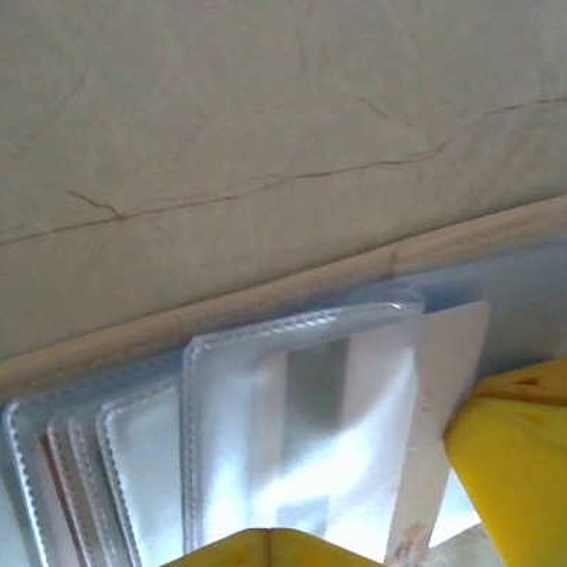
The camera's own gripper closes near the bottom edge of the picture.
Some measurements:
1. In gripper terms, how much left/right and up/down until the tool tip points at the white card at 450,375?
right: 4.0 cm, up: 1.2 cm
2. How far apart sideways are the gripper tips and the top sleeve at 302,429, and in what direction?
right: 0.7 cm
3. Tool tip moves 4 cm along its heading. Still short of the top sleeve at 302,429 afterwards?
no
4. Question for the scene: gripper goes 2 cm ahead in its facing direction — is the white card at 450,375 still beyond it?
yes
